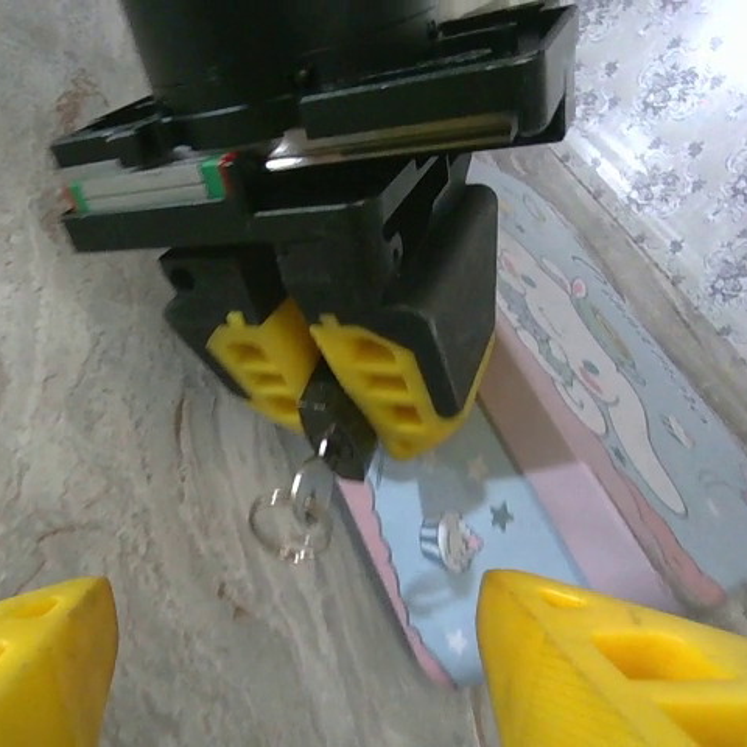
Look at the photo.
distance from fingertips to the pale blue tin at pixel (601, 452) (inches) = 4.0
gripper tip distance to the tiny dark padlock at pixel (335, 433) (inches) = 2.2
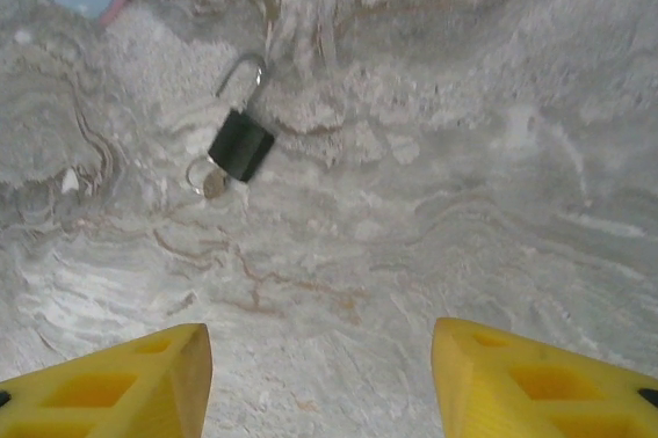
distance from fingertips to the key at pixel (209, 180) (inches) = 6.8
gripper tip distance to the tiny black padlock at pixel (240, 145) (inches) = 5.9
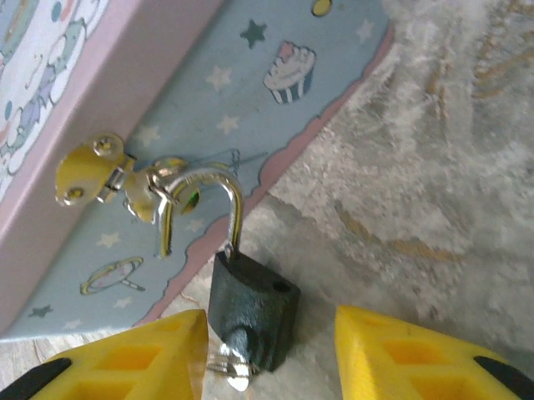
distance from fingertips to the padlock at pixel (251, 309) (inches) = 0.4
